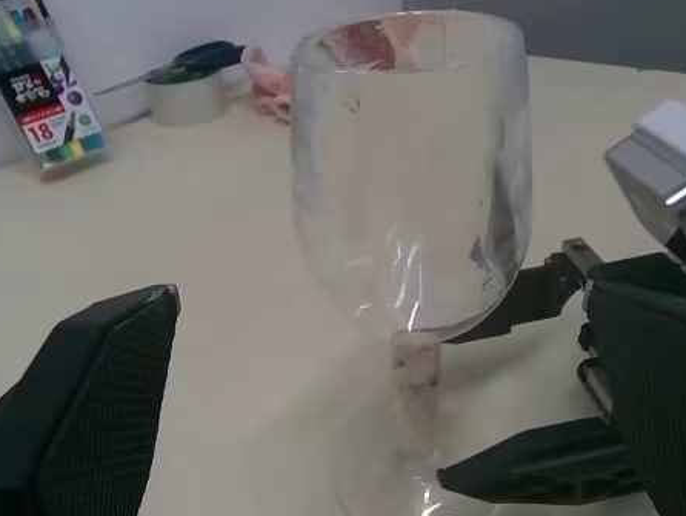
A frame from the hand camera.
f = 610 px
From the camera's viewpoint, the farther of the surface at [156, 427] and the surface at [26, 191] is the surface at [26, 191].
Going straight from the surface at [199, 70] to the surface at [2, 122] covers 196 mm.
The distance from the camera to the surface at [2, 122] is 554 mm.
